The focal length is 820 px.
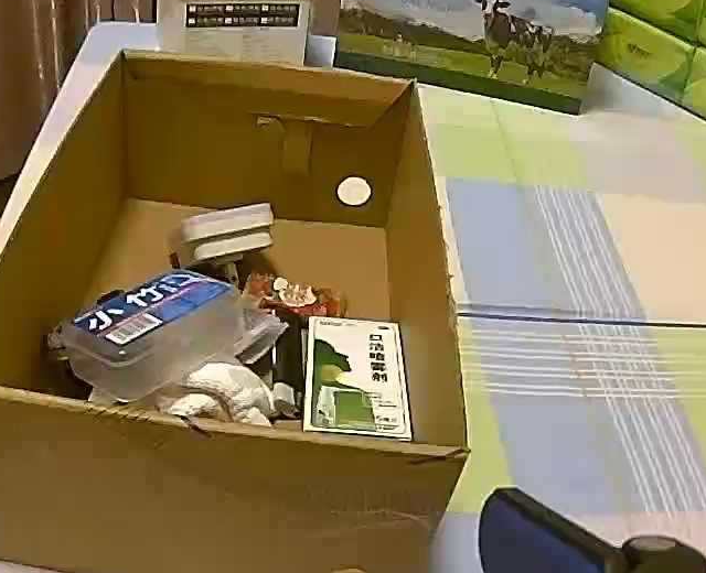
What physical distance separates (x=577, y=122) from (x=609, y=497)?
48.5 centimetres

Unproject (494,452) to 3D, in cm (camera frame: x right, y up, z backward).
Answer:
(8.8, -10.0, -49.4)

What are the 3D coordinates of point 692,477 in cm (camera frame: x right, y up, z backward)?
(22.6, -12.2, -49.9)

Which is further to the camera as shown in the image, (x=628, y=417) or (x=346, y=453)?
(x=628, y=417)

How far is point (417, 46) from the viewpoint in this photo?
0.838 meters

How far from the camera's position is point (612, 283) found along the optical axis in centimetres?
64.4

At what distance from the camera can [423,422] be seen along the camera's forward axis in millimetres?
405

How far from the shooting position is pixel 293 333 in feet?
1.698

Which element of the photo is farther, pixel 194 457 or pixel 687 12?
pixel 687 12

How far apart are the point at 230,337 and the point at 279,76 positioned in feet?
0.712

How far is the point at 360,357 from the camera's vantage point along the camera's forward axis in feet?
1.570

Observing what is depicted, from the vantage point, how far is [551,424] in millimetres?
518

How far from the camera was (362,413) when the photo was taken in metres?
0.435

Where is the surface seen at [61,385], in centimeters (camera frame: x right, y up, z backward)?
(-17.0, -5.8, -46.0)

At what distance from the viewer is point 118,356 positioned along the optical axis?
385 millimetres

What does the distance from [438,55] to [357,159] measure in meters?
0.290

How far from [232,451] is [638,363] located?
0.368 m

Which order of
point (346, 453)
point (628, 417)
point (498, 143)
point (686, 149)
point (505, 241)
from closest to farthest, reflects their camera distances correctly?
point (346, 453) → point (628, 417) → point (505, 241) → point (498, 143) → point (686, 149)

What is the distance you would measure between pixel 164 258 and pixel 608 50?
655 millimetres

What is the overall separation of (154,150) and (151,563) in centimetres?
33.8

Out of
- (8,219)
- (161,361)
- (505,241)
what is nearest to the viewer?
(161,361)

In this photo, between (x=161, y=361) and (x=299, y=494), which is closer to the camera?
(x=299, y=494)

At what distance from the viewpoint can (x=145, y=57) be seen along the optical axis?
55.4 cm
